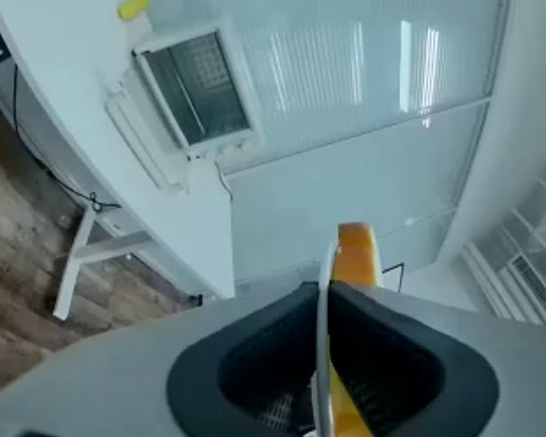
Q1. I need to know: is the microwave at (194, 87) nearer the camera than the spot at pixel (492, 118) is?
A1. Yes

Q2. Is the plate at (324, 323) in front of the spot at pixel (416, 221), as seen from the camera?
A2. Yes

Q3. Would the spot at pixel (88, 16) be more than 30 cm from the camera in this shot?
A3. Yes

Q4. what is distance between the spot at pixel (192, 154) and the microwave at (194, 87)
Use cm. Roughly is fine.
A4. 28 cm

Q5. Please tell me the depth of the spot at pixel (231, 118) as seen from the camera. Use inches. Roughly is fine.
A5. 35 in

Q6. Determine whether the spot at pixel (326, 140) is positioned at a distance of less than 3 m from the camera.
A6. Yes

